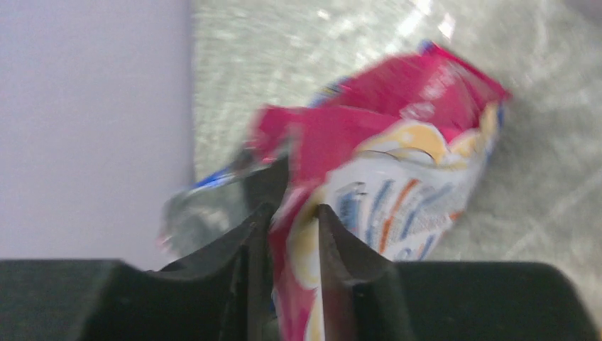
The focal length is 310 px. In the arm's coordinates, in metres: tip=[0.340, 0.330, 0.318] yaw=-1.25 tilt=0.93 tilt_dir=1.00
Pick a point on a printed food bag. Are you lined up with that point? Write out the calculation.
Printed food bag: pixel (392, 142)
Going straight down, the gripper lands at: (462, 147)
Gap right in the image ≈ 0.016 m, ignoring height (the point only appears left of the landing spot because of the viewpoint)
Gap up in the image ≈ 0.026 m
Image right, in the arm's axes = (cos(yaw), sin(yaw)) = (cos(-1.25), sin(-1.25)) = (0.315, -0.949)
Image up, in the arm's axes = (-sin(yaw), cos(yaw)) = (0.949, 0.315)
Move = gap right × image right + gap up × image up = 0.016 × (0.315, -0.949) + 0.026 × (0.949, 0.315) = (0.030, -0.007) m
Target = tip + move = (0.340, 0.330) + (0.030, -0.007) = (0.370, 0.323) m
Length of the move = √(0.030² + (-0.007)²) = 0.031 m
Lined up (within 0.02 m)? 0.031 ≥ 0.02, so no
